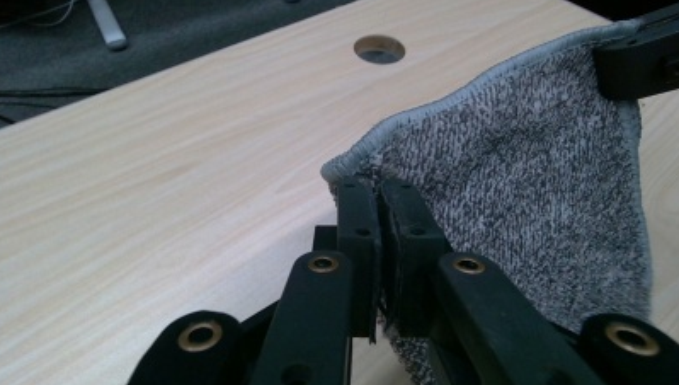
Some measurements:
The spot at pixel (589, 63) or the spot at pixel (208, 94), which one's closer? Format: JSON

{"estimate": "spot at pixel (589, 63)"}

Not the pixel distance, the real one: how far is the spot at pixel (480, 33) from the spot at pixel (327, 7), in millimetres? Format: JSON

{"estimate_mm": 1497}

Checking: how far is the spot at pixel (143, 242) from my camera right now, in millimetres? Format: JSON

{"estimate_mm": 225}

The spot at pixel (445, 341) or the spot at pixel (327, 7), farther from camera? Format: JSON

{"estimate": "spot at pixel (327, 7)"}

